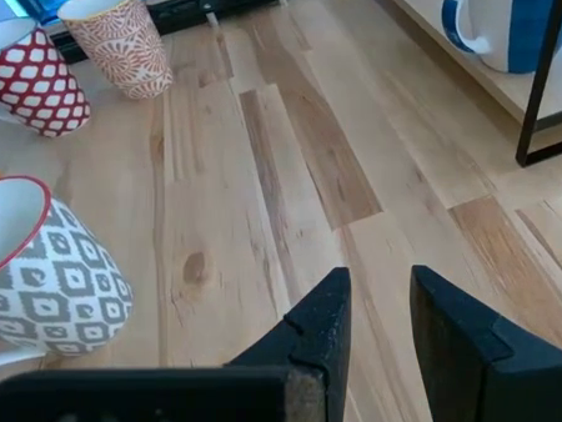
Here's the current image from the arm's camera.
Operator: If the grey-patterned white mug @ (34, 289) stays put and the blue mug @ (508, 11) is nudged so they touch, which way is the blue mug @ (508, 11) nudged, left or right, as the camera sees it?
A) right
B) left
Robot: B
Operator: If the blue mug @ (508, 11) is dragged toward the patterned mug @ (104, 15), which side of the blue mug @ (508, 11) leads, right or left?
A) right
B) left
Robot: B
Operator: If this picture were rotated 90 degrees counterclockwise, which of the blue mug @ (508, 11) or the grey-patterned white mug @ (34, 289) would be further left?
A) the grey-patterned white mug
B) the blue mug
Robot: B
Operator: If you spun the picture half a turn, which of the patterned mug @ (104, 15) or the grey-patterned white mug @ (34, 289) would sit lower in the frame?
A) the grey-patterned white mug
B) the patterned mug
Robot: B
